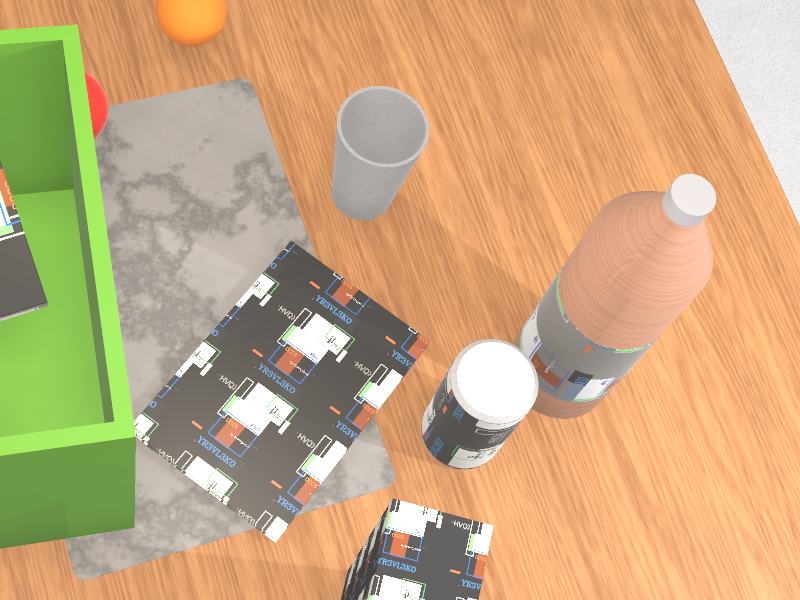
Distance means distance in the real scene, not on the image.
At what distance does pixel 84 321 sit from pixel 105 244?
0.725 feet

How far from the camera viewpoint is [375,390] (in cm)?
112.5

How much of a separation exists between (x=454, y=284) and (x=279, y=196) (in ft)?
0.543

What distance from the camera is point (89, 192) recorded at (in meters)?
0.919

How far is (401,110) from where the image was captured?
1133 mm

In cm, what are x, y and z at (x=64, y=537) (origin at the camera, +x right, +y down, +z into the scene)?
(-24.8, 17.6, 104.1)

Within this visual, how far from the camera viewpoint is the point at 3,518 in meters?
0.963

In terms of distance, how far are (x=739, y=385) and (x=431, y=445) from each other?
11.07 inches

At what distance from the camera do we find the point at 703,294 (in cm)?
122.5

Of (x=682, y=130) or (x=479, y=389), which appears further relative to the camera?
(x=682, y=130)

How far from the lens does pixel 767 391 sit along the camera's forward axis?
1.198 m

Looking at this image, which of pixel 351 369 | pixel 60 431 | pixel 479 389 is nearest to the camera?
pixel 60 431

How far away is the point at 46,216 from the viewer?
1.142m

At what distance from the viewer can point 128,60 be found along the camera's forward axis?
1.218 metres

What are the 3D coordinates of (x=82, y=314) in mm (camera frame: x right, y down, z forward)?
(-251, 11, 1114)

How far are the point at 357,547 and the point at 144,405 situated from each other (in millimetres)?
199

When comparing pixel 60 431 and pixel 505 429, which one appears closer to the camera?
pixel 60 431

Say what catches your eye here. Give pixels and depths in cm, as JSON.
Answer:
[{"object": "book", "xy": [280, 390], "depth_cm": 111.1}, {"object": "cup", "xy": [378, 139], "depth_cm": 117.4}]
